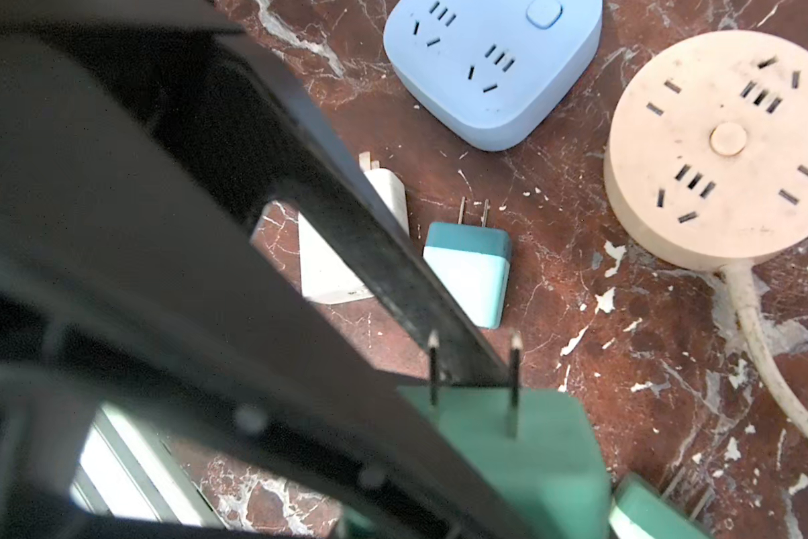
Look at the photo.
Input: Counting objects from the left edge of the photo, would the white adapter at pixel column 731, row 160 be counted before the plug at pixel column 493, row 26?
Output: no
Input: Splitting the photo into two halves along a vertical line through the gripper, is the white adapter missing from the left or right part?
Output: left
